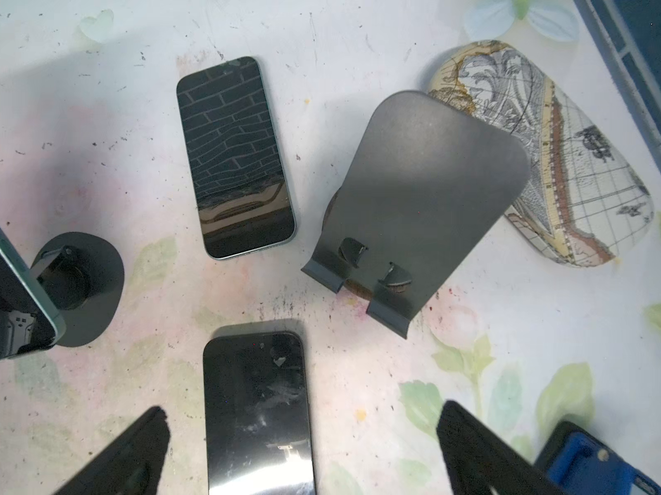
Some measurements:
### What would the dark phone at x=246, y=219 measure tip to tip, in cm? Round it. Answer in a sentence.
I'd guess 15 cm.

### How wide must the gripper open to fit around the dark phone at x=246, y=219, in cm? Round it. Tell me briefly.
Somewhere near 7 cm.

